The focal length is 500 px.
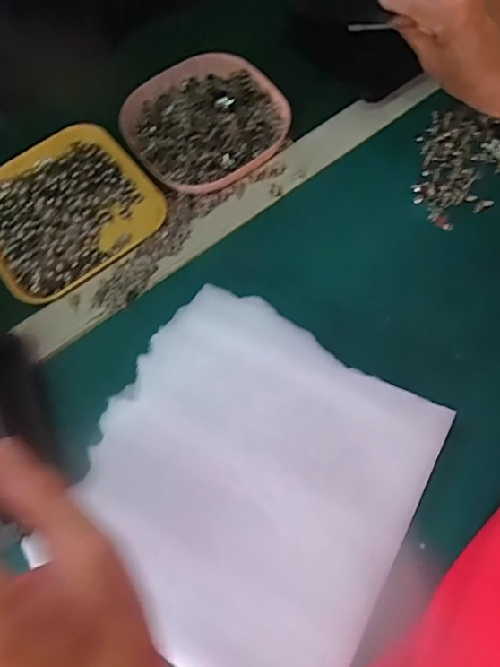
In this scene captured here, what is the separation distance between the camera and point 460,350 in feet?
1.25

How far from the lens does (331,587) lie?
316 millimetres

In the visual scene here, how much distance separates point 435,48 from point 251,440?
0.31m

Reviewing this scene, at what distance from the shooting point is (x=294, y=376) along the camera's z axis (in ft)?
1.19

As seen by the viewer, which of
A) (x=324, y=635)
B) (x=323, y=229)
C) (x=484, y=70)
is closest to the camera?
(x=324, y=635)

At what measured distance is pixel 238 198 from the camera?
1.434 ft

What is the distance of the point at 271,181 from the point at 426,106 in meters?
0.16

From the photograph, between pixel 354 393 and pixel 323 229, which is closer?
pixel 354 393

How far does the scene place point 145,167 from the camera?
0.43 m

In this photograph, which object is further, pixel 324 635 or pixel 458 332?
pixel 458 332

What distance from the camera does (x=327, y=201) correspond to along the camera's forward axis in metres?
0.42

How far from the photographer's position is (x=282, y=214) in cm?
42.2

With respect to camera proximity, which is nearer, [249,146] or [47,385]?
[47,385]

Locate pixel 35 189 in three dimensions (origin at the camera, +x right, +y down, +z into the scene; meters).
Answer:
(-0.193, -0.129, 0.448)

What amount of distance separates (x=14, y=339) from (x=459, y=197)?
0.37 m

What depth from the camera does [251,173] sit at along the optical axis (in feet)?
1.45

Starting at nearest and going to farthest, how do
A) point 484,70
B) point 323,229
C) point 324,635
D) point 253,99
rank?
point 324,635 → point 484,70 → point 323,229 → point 253,99

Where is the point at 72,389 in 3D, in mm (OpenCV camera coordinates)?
(-132, 42, 369)

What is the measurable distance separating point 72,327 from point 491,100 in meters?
0.35

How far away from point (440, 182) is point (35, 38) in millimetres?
391

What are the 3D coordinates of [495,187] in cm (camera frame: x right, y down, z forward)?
(20.7, -12.3, 42.0)

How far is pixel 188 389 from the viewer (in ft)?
1.21

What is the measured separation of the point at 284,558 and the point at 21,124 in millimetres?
465
